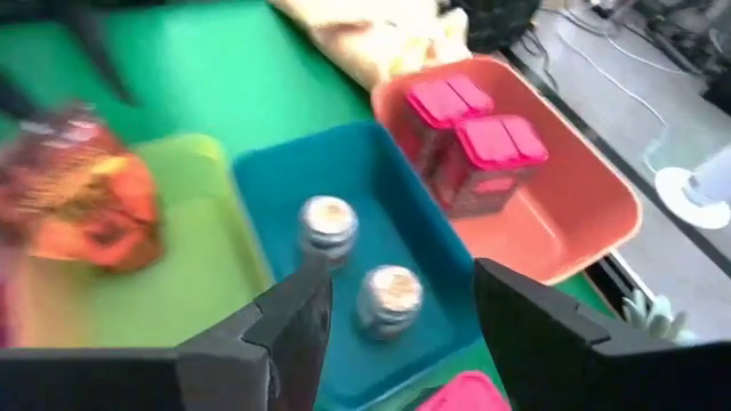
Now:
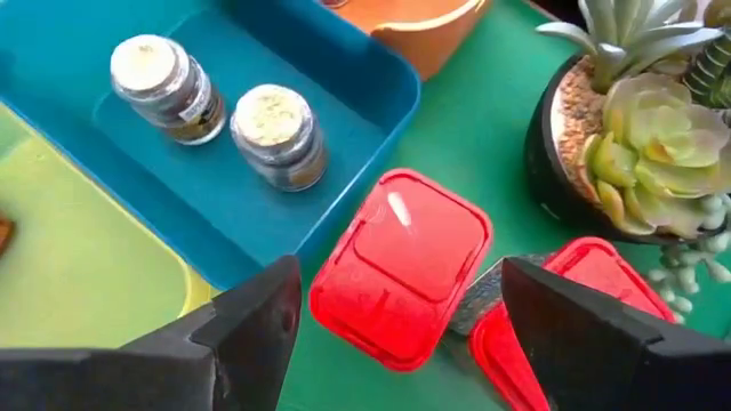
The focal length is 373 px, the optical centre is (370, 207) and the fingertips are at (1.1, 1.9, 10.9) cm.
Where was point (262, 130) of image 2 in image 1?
[386, 296]
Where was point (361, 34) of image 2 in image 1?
[468, 257]
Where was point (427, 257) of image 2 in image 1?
out of view
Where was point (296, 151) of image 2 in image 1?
[398, 320]
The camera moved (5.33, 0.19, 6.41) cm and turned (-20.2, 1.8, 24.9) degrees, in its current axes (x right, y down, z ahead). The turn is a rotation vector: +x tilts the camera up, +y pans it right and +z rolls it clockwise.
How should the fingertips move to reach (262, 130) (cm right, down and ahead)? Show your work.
In image 1: (386, 296)
Lens distortion: small
Corrected for the turn = (386, 296) rotated by (20.2, -1.8, -24.9) degrees = (382, 154)
Parallax in x = 382 - 262 = 120 px
Pixels from centre = 382 - 370 = 12 px
Depth = (focal length × move right - pixels from centre × move ahead) / parallax = (373 × 5.33 - 12 × 6.41) / 120 = (1988.09 - 76.92) / 120 = 1911.17 / 120 = 15.9 cm
Right of the camera = (x - centre x) × depth / focal length = (262 - 370) × 15.9 / 373 = -4.6 cm
Down from the camera = (y - centre y) × depth / focal length = (130 - 207) × 15.9 / 373 = -3.3 cm
Offset = (right, down, depth) - fingertips = (-4.6, -3.3, 15.9) - (1.1, 1.9, 10.9) = (-5.7, -5.2, 5.0) cm
Between the fingers? no
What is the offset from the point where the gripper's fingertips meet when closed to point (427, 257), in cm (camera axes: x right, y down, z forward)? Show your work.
In image 1: out of view, so can't triangulate
Depth ≈ 12.9 cm
Right of the camera = (x - centre x) × depth / focal length = (427 - 370) × 12.9 / 373 = 2.0 cm
Down from the camera = (y - centre y) × depth / focal length = (257 - 207) × 12.9 / 373 = 1.7 cm
Offset = (right, down, depth) - fingertips = (2.0, 1.7, 12.9) - (1.1, 1.9, 10.9) = (0.9, -0.2, 2.0) cm
Between the fingers? no
